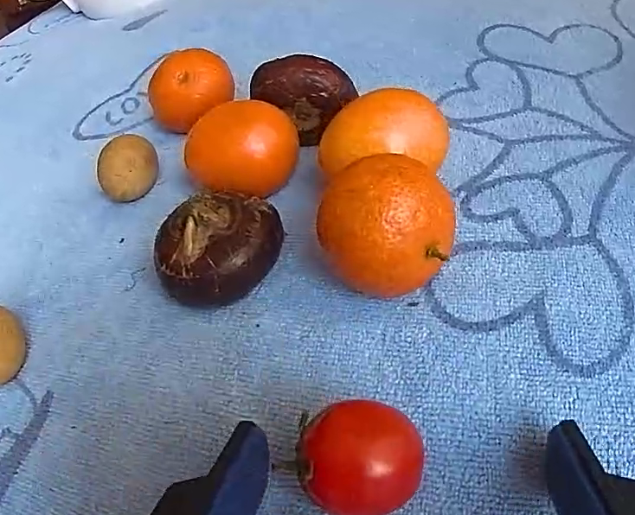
Of the spot at pixel column 137, row 486 and the spot at pixel column 452, row 47, the one sitting further away is the spot at pixel column 452, row 47.
In this image, the depth of the spot at pixel column 513, row 263 is roughly 6.0 in.
From the lens, the spot at pixel column 619, row 420 is about 4.4 in away.
Between the spot at pixel column 611, row 87 and the spot at pixel column 9, row 60, the one that comes first in depth is the spot at pixel column 611, row 87.
In this image, the depth of the spot at pixel column 125, row 63 is roughly 12.4 in.
